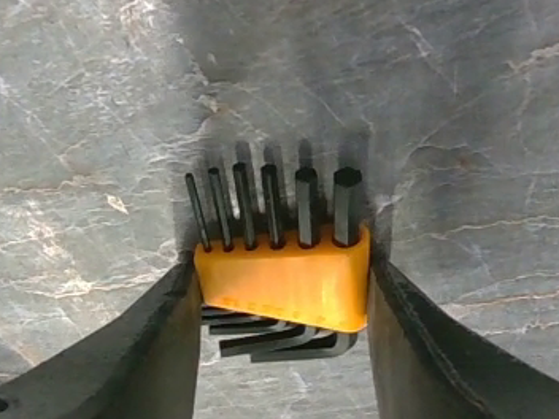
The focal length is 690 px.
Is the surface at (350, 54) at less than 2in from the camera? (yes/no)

no

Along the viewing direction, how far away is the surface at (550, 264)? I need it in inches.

about 5.7in

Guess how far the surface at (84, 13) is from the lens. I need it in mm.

about 105mm

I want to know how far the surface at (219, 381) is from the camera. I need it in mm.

about 189mm

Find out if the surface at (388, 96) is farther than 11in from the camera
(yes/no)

no

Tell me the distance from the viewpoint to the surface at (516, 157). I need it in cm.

about 12.3cm

